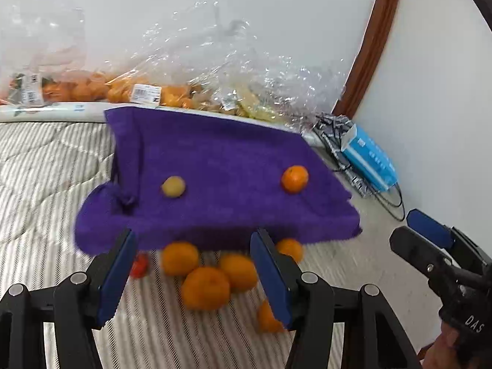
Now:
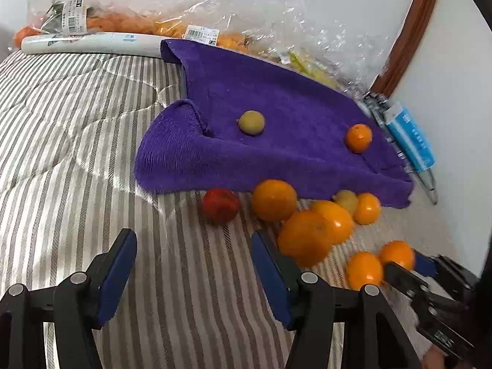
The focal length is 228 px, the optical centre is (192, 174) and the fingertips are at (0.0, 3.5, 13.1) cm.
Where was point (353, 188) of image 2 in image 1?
[283, 233]
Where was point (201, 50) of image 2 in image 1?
[139, 116]
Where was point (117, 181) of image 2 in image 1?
[64, 245]
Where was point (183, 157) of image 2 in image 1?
[103, 233]
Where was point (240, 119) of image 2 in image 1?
[163, 186]
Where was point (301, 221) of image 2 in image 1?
[197, 278]
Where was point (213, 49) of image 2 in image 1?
[151, 113]
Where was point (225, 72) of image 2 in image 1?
[162, 134]
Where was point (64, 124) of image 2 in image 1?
[28, 197]
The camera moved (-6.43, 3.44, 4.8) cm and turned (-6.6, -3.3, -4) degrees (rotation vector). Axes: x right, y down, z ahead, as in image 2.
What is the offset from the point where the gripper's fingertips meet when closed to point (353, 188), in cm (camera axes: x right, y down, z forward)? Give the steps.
Match in image 1: (283, 233)
Lens distortion: too large to triangulate
Depth by eye: about 18.4 cm
Right of the camera: about 15.8 cm
Down from the camera: about 1.4 cm
From the fingertips = (right, down, depth) - fingertips = (15.8, 1.4, 18.4) - (0.0, 3.5, 13.1) = (15.8, -2.1, 5.3) cm
Between the fingers? no
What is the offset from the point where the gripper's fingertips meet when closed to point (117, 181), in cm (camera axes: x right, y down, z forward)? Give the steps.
Match in image 1: (64, 245)
Lens distortion: too large to triangulate
Depth by eye: about 15.5 cm
Right of the camera: about -5.3 cm
Down from the camera: about 0.5 cm
From the fingertips = (right, down, depth) - fingertips = (-5.3, 0.5, 15.5) - (0.0, 3.5, 13.1) = (-5.3, -3.0, 2.4) cm
Between the fingers? no
